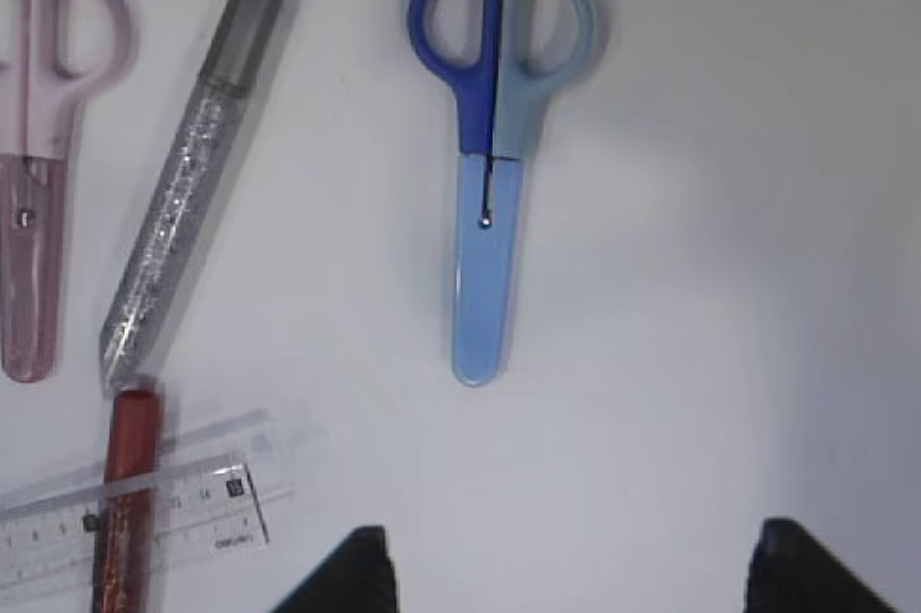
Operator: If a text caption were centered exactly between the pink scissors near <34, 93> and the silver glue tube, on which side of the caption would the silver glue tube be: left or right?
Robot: right
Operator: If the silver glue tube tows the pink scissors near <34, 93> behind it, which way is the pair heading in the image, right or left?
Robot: right
